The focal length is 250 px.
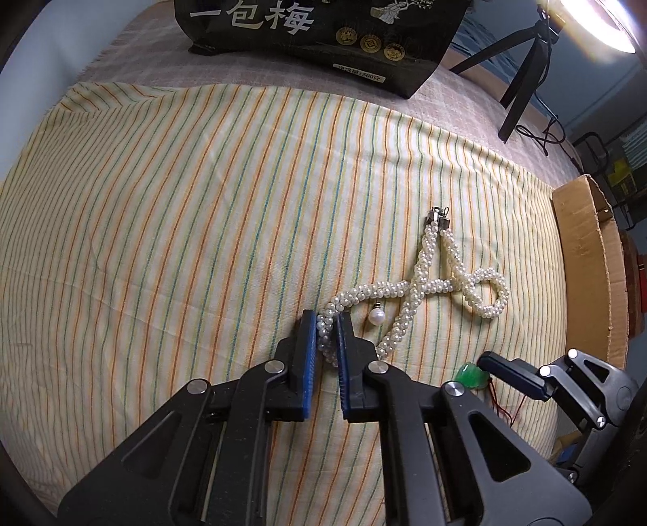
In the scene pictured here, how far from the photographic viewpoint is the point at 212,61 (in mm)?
157

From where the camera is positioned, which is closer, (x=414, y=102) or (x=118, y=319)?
(x=118, y=319)

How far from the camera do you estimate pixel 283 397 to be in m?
0.07

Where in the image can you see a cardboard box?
(590, 263)

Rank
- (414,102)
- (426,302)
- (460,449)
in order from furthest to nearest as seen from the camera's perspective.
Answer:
(414,102)
(426,302)
(460,449)

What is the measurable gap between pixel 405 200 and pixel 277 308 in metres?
0.10

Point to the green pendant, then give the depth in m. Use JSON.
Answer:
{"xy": [469, 374], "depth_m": 0.127}

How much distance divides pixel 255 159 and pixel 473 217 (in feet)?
0.51

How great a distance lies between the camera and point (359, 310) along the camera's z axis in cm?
12.6

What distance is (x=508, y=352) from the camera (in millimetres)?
138

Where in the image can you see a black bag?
(323, 36)

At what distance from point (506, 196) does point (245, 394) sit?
9.46 inches

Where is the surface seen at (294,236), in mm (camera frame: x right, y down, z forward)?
(-15, -10, 128)

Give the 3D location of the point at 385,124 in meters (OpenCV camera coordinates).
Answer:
(0.046, -0.098, 0.165)

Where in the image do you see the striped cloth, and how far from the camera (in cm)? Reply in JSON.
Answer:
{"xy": [182, 194], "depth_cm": 11.9}

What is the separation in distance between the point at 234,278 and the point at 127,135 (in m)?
0.13

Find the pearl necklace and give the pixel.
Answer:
(420,283)

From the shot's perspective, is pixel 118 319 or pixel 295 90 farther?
pixel 295 90

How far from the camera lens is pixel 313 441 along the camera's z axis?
0.336ft

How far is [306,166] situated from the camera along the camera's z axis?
0.459ft

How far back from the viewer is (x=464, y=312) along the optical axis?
0.14 meters

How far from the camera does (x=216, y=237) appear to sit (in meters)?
0.12
